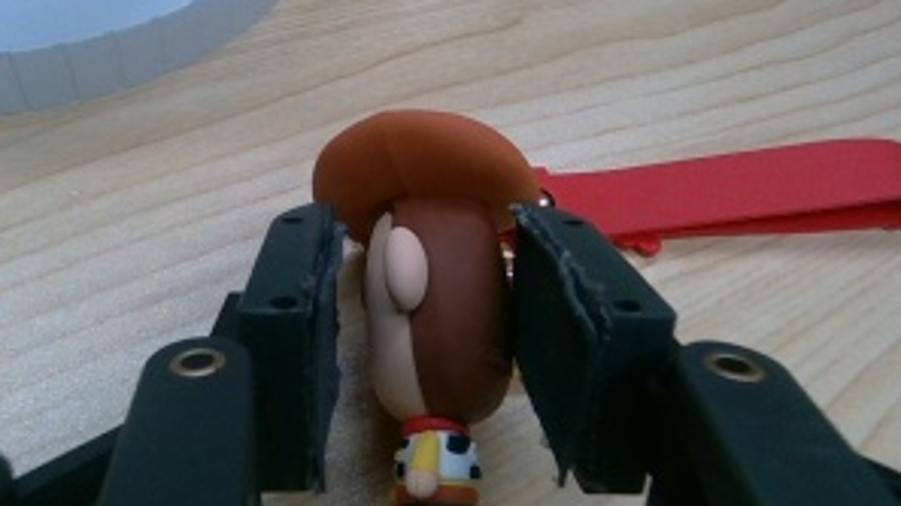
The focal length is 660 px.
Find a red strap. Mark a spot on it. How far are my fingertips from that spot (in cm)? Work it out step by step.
Where the fingertips would meet: at (417, 265), depth ≈ 11.4 cm
Red strap: at (832, 183), depth ≈ 14.2 cm
Ahead = object depth − fingertip depth = 14.2 − 11.4 = 2.8 cm
Right of the fingertips ≈ 9.3 cm
Down from the fingertips ≈ -1.6 cm
Straight-line distance = √(ahead² + right² + down²) = √(2.8² + 9.3² + (-1.6)²) = 9.8 cm
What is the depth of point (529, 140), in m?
0.153
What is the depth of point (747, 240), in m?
0.144
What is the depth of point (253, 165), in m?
0.138
